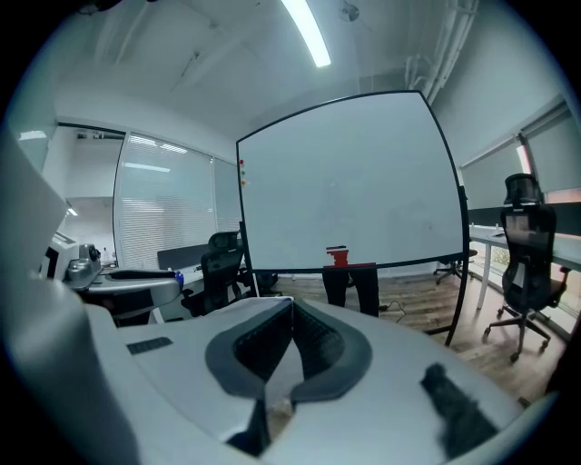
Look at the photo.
What depth does the camera see the spot at pixel (286, 288) at in feet? A rough figure will do. -> 9
how far away is the spot at pixel (251, 185) from the spot at pixel (231, 119)
Measure in feet. A rough figure will do. -> 9
quick check: the spot at pixel (231, 119) or the spot at pixel (192, 143) closer to cam? -> spot at pixel (192, 143)
I want to know how far the spot at pixel (251, 185) is from the camera. Measure in feet. A rough figure will do. -> 3
Say how far the spot at pixel (192, 143) is from the spot at pixel (286, 288). Measure in feet. A rough figure will do. -> 10
camera to the spot at pixel (412, 296) distance pls
Measure in feet. A rough figure will do. -> 5
depth from camera for the spot at pixel (222, 202)
Measure in feet. A rough figure will do. -> 7
